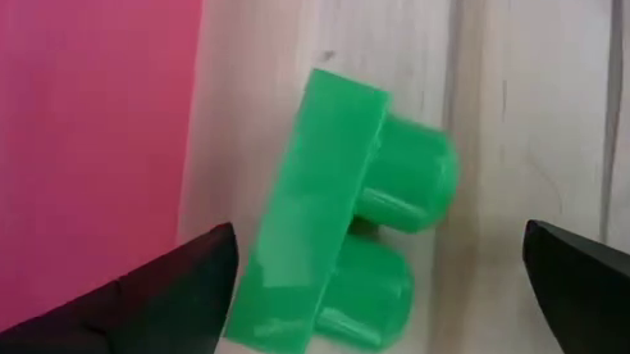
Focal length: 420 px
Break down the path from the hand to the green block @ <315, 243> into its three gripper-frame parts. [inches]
0.7 left, then 0.4 up, then 0.6 back
